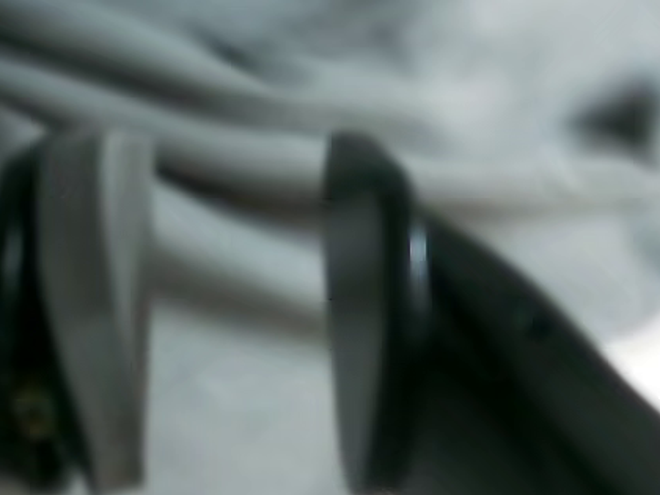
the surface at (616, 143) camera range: 25cm
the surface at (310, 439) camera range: 20cm
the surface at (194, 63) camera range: 17cm
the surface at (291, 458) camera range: 20cm
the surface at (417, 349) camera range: 9cm
